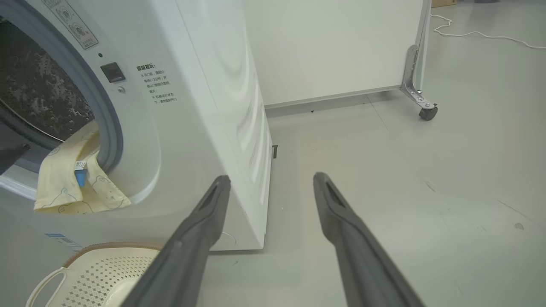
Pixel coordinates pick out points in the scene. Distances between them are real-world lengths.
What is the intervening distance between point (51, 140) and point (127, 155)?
25.2cm

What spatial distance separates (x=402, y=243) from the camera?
0.483 meters

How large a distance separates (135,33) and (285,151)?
0.652 metres

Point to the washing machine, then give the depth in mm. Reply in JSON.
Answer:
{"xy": [204, 107], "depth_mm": 280}

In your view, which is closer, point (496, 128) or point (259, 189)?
point (259, 189)

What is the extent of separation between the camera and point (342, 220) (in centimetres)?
7.7

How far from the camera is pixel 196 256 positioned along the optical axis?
0.069m

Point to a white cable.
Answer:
(469, 33)

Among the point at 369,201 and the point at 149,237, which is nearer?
the point at 149,237

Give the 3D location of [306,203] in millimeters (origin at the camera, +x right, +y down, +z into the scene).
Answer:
(100, 151, 620)

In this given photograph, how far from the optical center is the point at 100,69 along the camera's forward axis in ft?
0.833

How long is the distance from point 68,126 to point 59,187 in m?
0.202

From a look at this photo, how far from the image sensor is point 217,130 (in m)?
0.317

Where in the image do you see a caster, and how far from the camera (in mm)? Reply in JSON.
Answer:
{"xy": [428, 112], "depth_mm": 780}

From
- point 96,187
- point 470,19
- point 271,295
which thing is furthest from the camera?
point 470,19

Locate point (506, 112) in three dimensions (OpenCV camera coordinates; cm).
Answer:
(88.2, -15.1, 74.6)

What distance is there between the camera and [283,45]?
0.781 metres

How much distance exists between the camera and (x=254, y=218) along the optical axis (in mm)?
465

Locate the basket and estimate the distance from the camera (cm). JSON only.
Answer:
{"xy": [103, 268], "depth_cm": 49.4}

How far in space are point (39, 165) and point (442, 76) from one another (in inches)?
59.36

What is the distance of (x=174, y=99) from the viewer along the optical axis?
0.256 meters

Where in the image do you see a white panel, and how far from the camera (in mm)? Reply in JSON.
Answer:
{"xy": [336, 47], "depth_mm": 794}
